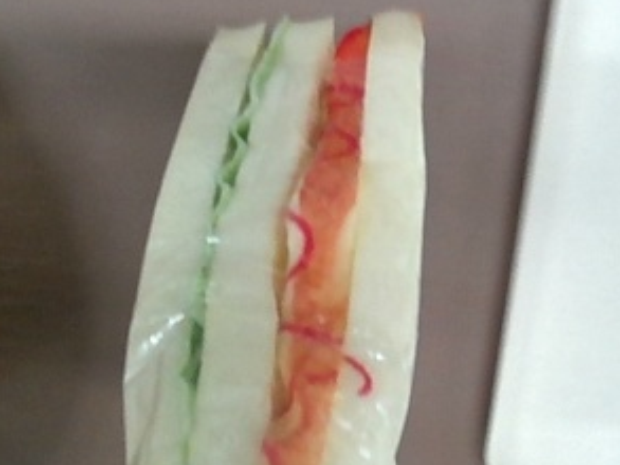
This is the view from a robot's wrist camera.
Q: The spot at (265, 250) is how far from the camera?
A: 14.5 centimetres
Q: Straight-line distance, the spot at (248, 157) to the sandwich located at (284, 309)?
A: 3.3 centimetres
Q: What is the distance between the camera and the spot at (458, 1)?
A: 31.4 centimetres
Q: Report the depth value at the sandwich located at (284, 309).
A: 13.9 centimetres
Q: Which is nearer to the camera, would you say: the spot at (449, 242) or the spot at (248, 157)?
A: The spot at (248, 157)
